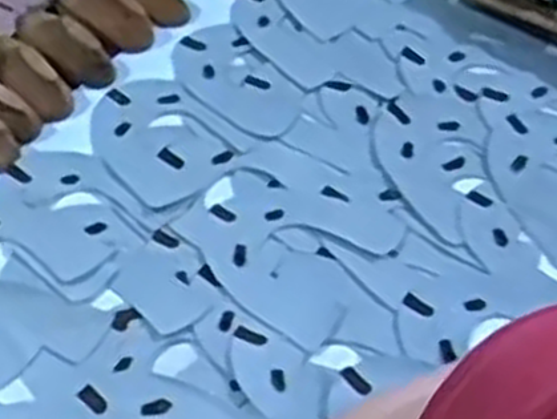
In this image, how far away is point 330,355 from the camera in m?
0.860

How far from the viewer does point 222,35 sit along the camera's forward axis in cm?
112.0

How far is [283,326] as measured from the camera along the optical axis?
34.52 inches

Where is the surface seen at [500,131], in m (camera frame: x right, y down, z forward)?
(0.217, -0.076, 1.015)

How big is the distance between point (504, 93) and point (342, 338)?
33.7 cm

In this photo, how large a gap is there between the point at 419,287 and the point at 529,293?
3.75 inches

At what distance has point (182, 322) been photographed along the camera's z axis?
88.6cm

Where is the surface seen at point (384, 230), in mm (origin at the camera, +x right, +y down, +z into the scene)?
(95, 19, 940)

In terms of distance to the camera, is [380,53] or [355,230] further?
[380,53]

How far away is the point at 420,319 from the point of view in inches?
34.52

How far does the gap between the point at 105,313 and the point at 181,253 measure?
8.5cm

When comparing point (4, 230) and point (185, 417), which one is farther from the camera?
point (4, 230)

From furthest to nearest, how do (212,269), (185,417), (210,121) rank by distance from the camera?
(210,121), (212,269), (185,417)

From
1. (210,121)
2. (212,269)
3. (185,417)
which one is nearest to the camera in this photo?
(185,417)

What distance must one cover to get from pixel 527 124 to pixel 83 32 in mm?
456

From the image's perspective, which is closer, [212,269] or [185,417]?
[185,417]

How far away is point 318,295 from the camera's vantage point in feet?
2.946

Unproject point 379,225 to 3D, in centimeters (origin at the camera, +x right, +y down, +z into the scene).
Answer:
(9.1, 1.4, 94.5)

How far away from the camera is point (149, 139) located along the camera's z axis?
3.358 feet

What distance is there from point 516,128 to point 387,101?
13.0 cm

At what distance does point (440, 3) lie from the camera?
1.135 m

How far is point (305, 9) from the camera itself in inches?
45.14

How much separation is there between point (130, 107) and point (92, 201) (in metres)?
0.127
